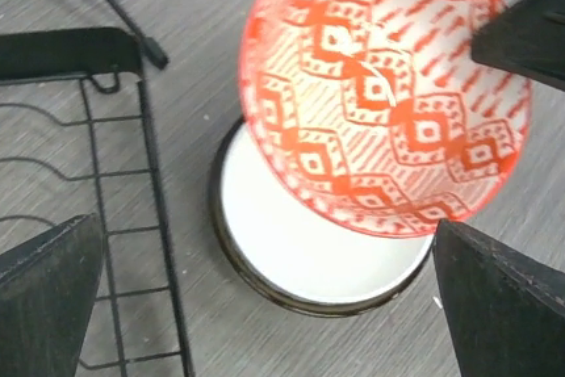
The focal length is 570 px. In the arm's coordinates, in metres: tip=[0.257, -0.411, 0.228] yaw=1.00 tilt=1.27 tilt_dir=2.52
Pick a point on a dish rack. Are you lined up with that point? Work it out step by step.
Dish rack: pixel (12, 114)
Going straight down, the gripper lands at: (205, 324)
Offset right in the image ≈ -0.129 m
Offset up in the image ≈ 0.124 m
Image right, in the arm's axes = (cos(yaw), sin(yaw)) = (cos(1.00), sin(1.00)) = (0.540, 0.841)
Image up, in the arm's axes = (-sin(yaw), cos(yaw)) = (-0.841, 0.540)
Move = offset right · image right + offset up · image up = -0.129 · (0.540, 0.841) + 0.124 · (-0.841, 0.540) = (-0.174, -0.042) m
Goal = tip + move = (0.257, -0.411) + (-0.174, -0.042) = (0.083, -0.453) m
Length of the move = √((-0.174)² + (-0.042)²) = 0.179 m
Lined up (within 0.02 m)? 0.179 ≥ 0.02, so no
